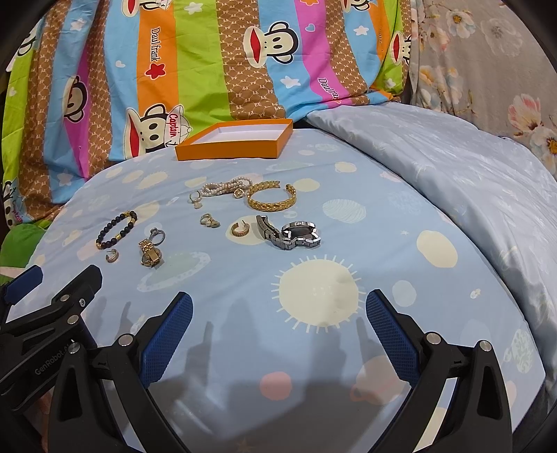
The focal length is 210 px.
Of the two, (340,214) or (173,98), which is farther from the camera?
(173,98)

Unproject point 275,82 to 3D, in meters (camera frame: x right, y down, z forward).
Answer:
(-0.012, -0.480, 0.556)

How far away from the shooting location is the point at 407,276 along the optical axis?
16.1cm

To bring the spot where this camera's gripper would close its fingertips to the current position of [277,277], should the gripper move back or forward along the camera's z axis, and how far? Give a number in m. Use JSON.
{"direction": "forward", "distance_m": 0.040}

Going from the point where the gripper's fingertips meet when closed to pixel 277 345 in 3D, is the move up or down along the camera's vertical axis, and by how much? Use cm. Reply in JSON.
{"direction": "down", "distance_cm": 3.5}

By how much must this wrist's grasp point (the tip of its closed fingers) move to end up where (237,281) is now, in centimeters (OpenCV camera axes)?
(-3.4, 0.1, 3.8)

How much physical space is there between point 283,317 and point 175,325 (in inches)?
3.05

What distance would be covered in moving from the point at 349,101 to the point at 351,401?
766 mm

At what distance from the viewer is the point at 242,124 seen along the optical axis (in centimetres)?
50.7

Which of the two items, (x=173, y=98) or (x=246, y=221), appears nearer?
(x=246, y=221)

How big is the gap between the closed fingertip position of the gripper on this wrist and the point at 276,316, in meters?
0.026

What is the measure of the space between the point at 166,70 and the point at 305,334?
29.81 inches

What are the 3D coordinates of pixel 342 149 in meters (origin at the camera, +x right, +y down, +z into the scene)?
(0.121, -0.165, 0.383)

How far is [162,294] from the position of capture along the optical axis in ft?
0.515

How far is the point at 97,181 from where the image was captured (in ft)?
1.210

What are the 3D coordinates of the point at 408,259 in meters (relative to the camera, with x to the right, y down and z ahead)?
(0.119, 0.023, 0.174)

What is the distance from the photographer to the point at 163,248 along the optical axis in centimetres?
19.9

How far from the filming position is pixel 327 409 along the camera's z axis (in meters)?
0.094

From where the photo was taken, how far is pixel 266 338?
0.432 ft

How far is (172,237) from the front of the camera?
21.0 centimetres

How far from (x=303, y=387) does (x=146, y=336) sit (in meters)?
0.093

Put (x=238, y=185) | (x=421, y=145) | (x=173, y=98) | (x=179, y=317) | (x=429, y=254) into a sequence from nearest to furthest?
(x=179, y=317) → (x=429, y=254) → (x=238, y=185) → (x=421, y=145) → (x=173, y=98)

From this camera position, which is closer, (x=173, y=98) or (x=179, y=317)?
(x=179, y=317)

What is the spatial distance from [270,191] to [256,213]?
48 mm

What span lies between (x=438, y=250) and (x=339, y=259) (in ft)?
0.370

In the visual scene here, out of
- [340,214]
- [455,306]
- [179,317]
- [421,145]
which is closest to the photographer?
[179,317]

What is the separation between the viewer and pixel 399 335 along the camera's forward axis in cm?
7.2
